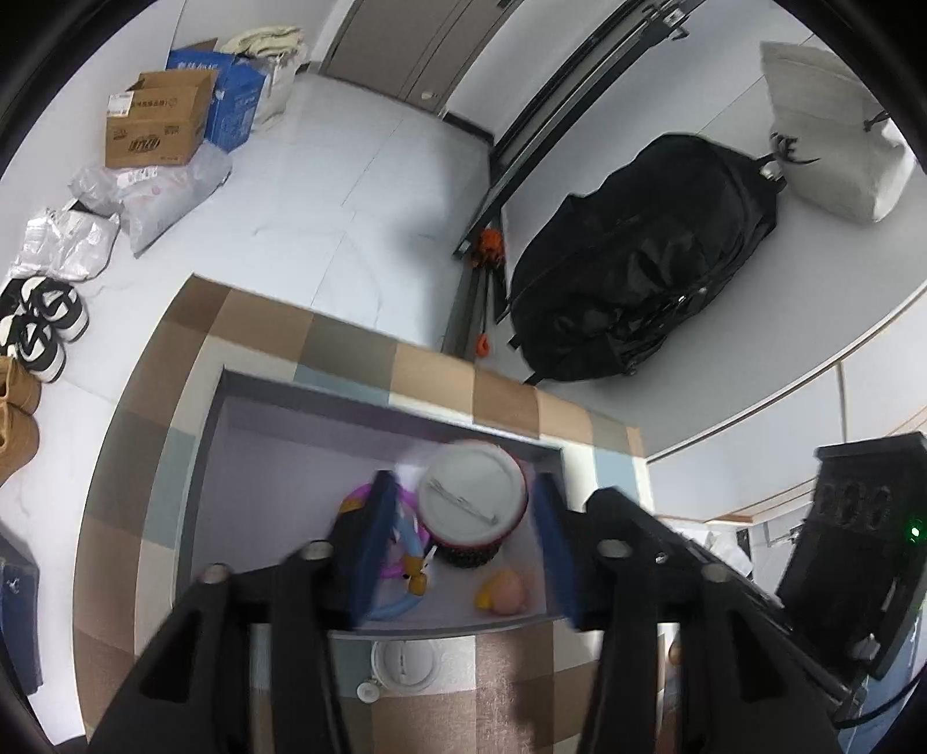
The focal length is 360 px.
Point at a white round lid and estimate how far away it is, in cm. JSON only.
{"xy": [406, 664], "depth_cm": 15.1}
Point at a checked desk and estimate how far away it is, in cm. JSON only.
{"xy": [441, 372], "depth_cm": 26.3}
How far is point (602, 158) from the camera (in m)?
0.749
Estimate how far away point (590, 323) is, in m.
0.454
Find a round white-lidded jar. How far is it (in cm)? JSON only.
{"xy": [473, 502], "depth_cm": 12.1}
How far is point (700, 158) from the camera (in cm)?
30.2
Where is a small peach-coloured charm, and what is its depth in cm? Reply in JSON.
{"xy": [504, 592], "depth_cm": 18.6}
